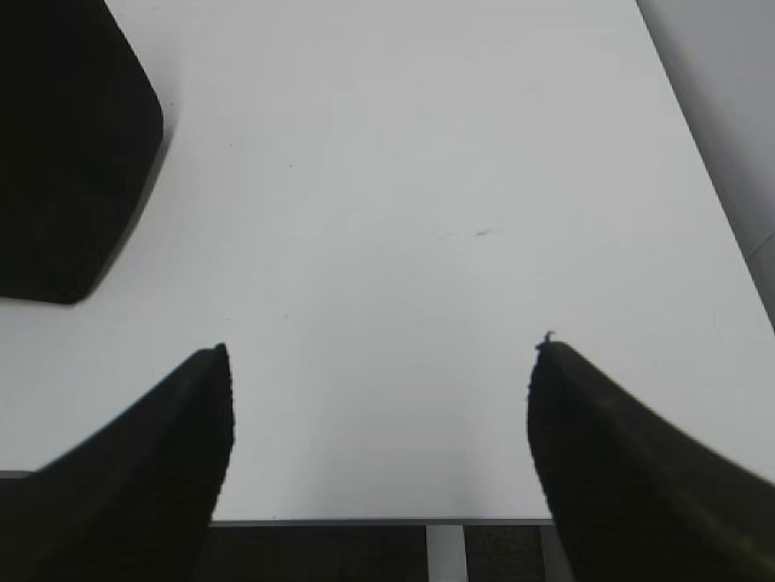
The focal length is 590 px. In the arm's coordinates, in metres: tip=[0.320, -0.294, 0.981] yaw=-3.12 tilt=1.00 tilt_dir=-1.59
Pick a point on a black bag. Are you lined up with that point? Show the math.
Black bag: at (61, 146)
Going straight down, the gripper lands at: (358, 547)
Offset right in the picture ~ -0.153 m
Offset up in the picture ~ 0.176 m
Picture right, in the arm's axes = (cos(yaw), sin(yaw)) = (cos(-3.12), sin(-3.12)) = (-1.000, -0.022)
Picture up, in the arm's axes = (-sin(yaw), cos(yaw)) = (0.022, -1.000)
Move = offset right * picture right + offset up * picture up = -0.153 * (-1.000, -0.022) + 0.176 * (0.022, -1.000) = (0.157, -0.173) m
New position = tip + move = (0.320, -0.294) + (0.157, -0.173) = (0.477, -0.467) m
Distance to move = sqrt(0.157**2 + (-0.173)**2) = 0.234 m
Lined up (within 0.02 m)? 0.234 >= 0.02, so no
